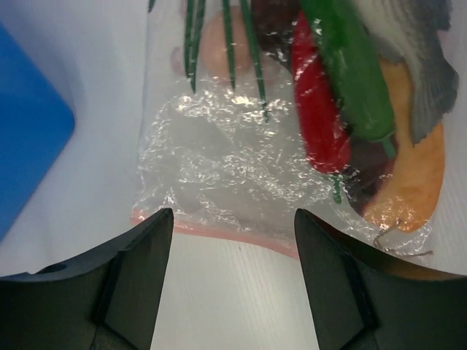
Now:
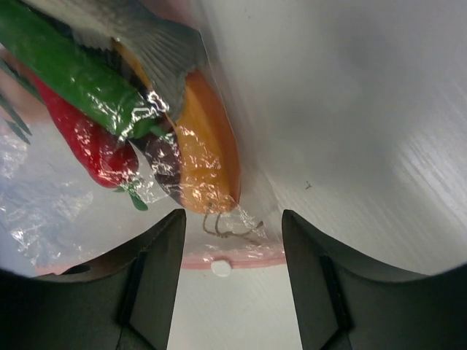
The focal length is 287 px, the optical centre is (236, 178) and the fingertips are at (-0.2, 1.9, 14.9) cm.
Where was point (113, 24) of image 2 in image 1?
[418, 49]
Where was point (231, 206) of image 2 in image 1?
[414, 229]
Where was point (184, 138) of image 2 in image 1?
[409, 160]
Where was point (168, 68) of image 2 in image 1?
[435, 102]
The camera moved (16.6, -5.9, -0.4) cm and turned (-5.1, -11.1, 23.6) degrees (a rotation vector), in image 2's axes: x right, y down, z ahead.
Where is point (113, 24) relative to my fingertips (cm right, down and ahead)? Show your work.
Same point in image 1: (418, 49)
Lens distortion: small
With the camera's turn undone = (418, 49) rotated by (5.1, 11.1, -23.6) degrees = (429, -93)
Parallax in x = 429 - 113 = 316 px
Pixels from centre = 429 - 236 = 193 px
Depth = (focal length * move right - pixels from centre * move ahead) / parallax = (287 * 16.6 - 193 * (-0.4)) / 316 = (4764.2 - (-77.2)) / 316 = 4841.4 / 316 = 15.3 cm
Right of the camera: about -6.7 cm
Down from the camera: about -8.3 cm
Offset = (right, down, depth) - fingertips = (-6.7, -8.3, 15.3) - (-0.2, 1.9, 14.9) = (-6.5, -10.2, 0.4) cm
Is that point where the fingertips would close? no
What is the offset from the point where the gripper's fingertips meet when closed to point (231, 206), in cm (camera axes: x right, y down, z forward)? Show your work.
Same point in image 1: (414, 229)
Lens distortion: small
With the camera's turn undone = (414, 229) rotated by (5.1, 11.1, -23.6) degrees = (503, 110)
Parallax in x = 503 - 231 = 272 px
Pixels from centre = 503 - 236 = 267 px
Depth = (focal length * move right - pixels from centre * move ahead) / parallax = (287 * 16.6 - 267 * (-0.4)) / 272 = (4764.2 - (-106.8)) / 272 = 4871 / 272 = 17.9 cm
Right of the camera = (x - centre x) * depth / focal length = (231 - 236) * 17.9 / 287 = -0.3 cm
Down from the camera = (y - centre y) * depth / focal length = (206 - 178) * 17.9 / 287 = 1.7 cm
Offset = (right, down, depth) - fingertips = (-0.3, 1.7, 17.9) - (-0.2, 1.9, 14.9) = (-0.1, -0.2, 3.0) cm
Is that point where the fingertips would close? no
